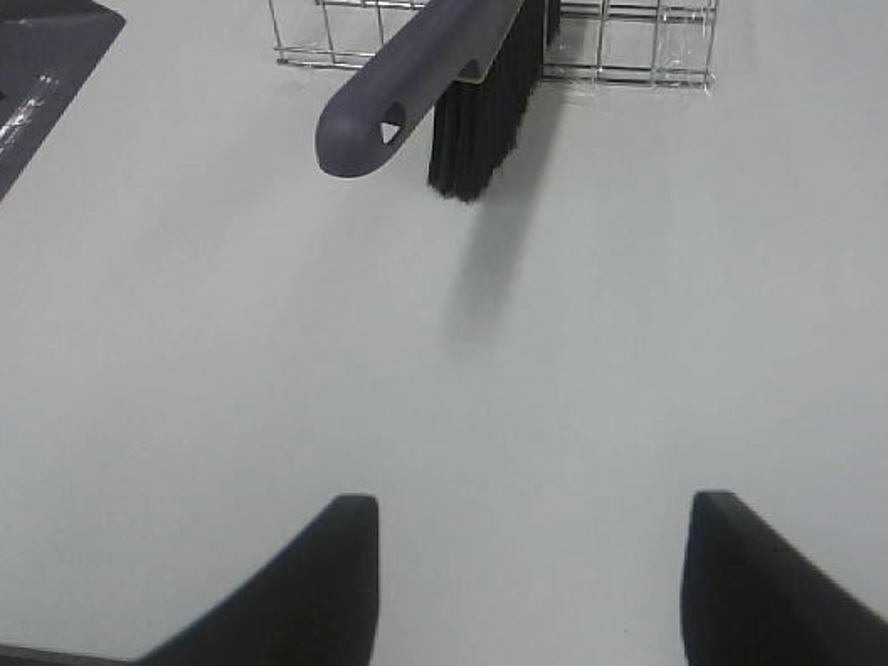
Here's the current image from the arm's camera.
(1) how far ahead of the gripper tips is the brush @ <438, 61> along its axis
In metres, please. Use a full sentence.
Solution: The along-axis distance from the fingertips to the brush @ <438, 61> works out to 0.289 meters.
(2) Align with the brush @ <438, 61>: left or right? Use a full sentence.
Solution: In the photo, the brush @ <438, 61> is found to the left of the gripper.
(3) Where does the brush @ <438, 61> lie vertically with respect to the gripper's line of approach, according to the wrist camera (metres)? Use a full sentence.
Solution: Measured in the wrist cam image, the brush @ <438, 61>'s vertical distance from the end effector's aim line is 0.052 meters up.
